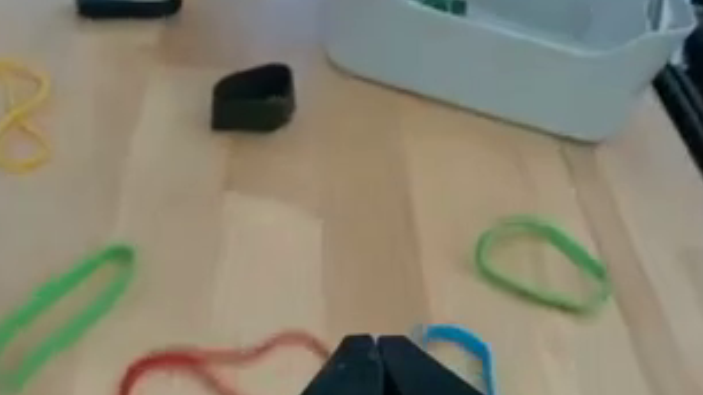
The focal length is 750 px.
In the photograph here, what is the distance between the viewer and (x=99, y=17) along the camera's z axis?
43.2 cm

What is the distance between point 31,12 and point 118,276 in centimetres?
20.6

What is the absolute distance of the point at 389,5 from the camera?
1.343ft

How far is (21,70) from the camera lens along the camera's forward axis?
38.0cm

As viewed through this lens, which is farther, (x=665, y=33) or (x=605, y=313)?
(x=665, y=33)

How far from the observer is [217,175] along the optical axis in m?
0.358

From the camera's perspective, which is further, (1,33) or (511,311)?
(1,33)

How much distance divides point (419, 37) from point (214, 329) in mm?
210

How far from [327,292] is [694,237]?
0.215 metres

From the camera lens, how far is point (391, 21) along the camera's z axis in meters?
0.416

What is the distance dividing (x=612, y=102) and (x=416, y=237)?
0.152m

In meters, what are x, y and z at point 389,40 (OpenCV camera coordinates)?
(0.020, -0.087, 0.424)

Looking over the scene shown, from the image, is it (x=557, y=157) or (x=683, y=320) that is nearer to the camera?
(x=683, y=320)

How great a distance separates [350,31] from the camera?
16.90 inches

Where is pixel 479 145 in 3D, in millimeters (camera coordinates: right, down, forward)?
(70, -28, 428)

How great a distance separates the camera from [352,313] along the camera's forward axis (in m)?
0.316

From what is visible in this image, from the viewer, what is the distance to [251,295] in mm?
309

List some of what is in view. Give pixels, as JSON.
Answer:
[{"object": "red band", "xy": [171, 361]}]
